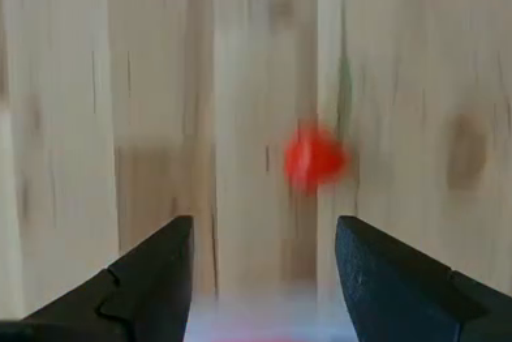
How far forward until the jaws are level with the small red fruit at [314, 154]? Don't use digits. three inches
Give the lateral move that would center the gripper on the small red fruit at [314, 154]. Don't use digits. right one inch
